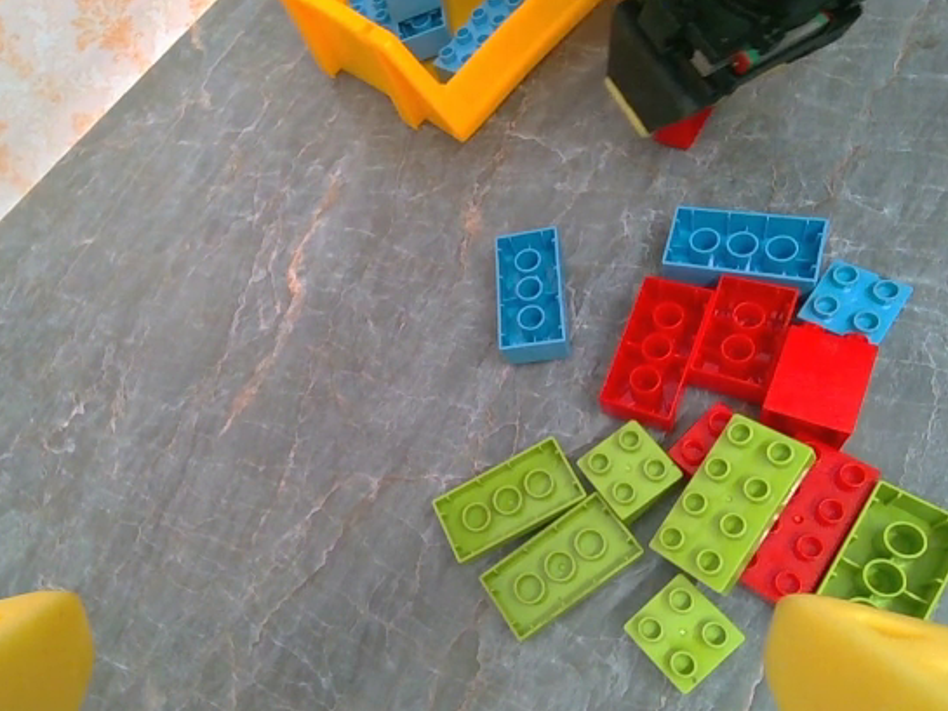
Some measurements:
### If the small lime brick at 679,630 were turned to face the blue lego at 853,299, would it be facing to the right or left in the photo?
right

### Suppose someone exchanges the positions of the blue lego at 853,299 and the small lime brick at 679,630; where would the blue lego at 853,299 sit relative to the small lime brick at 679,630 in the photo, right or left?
left

